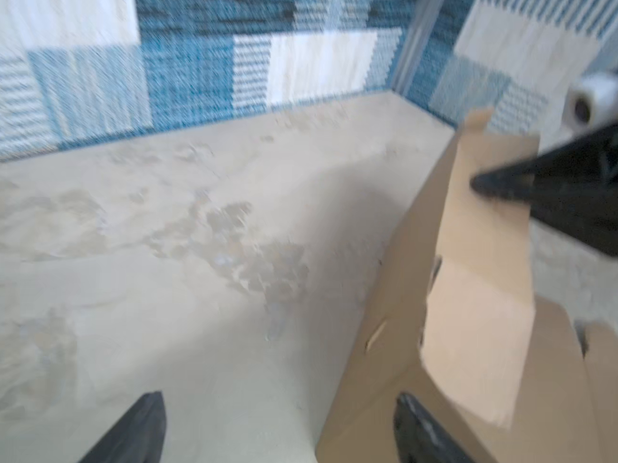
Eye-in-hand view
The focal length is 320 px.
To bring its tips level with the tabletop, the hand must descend sixteen centimetres.
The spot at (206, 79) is five centimetres above the tabletop.
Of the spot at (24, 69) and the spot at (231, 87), the spot at (231, 87) is lower.
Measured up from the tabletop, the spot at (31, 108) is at four centimetres.
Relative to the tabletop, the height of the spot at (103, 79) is six centimetres.
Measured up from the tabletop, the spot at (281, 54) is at seven centimetres.
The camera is twenty-six centimetres above the tabletop.
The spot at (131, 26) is twelve centimetres above the tabletop.
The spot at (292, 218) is zero centimetres above the tabletop.
